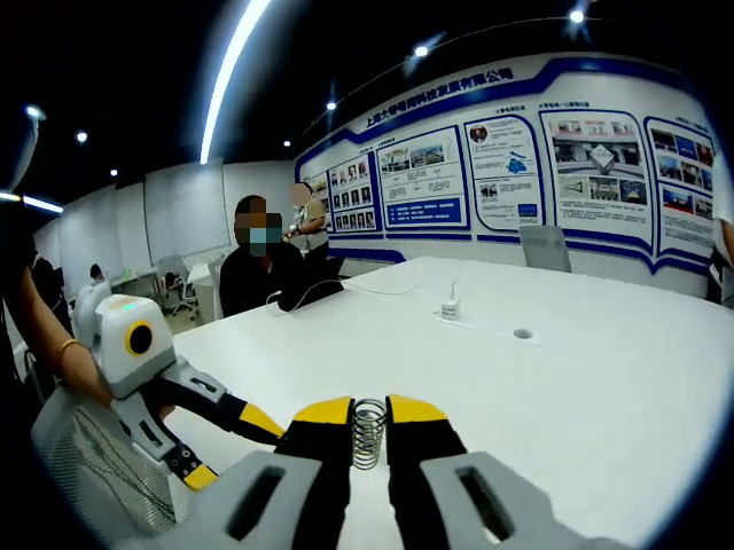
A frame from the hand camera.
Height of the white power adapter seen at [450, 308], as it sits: 3.9cm
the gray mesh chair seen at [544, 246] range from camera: 114.1cm
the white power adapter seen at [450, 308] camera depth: 50.1cm
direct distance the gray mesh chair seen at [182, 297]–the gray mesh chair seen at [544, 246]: 458.2cm
